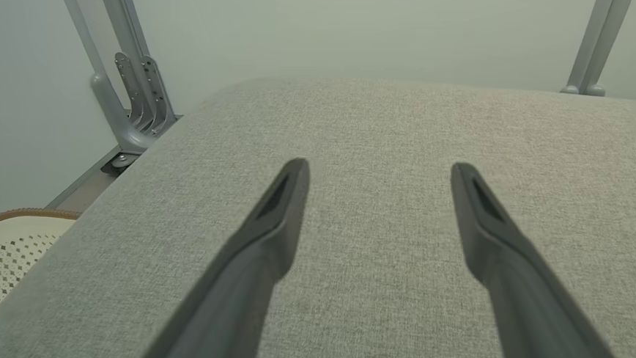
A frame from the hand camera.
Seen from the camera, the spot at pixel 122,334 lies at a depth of 22.6cm.
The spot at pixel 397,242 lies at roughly 24.6cm from the camera.
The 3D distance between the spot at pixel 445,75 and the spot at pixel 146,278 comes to 66.4cm.
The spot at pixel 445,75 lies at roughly 71.9cm from the camera.
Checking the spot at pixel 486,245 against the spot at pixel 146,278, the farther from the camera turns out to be the spot at pixel 146,278.
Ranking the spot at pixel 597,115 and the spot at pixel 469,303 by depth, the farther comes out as the spot at pixel 597,115.
